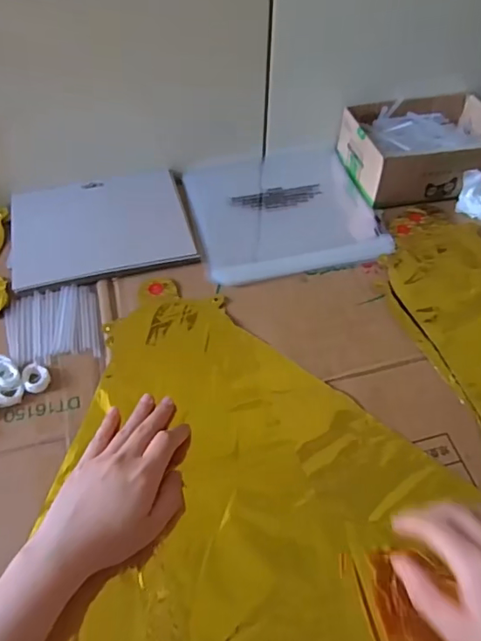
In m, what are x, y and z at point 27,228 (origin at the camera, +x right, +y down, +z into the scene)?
(-0.243, -0.105, 0.594)

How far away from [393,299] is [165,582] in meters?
0.344

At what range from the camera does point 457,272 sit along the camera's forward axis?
1.854 ft

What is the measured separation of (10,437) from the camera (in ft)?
1.463

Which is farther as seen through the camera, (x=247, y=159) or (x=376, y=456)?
(x=247, y=159)

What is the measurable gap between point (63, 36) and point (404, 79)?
1.385 feet

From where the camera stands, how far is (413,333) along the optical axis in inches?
20.37

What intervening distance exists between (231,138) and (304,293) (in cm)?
28.7

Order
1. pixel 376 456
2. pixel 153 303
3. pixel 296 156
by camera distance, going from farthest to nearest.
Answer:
pixel 296 156
pixel 153 303
pixel 376 456

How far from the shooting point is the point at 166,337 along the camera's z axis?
507 millimetres

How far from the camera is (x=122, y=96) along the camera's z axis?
670 mm

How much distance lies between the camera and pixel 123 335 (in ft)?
1.664

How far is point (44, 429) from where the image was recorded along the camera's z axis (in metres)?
0.451

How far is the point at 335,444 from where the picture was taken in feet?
1.442

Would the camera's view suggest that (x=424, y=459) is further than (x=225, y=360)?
No

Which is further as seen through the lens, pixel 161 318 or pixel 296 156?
pixel 296 156

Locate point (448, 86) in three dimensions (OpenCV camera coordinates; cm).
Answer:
(27.4, -30.9, 67.6)

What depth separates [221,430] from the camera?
44.8 centimetres

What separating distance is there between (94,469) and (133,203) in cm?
37.2

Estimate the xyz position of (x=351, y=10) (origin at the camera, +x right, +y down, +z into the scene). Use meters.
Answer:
(0.127, -0.354, 0.588)

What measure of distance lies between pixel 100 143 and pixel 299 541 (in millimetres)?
539

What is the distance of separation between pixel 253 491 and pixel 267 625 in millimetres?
94

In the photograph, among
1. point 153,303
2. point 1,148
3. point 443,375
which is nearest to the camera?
point 443,375
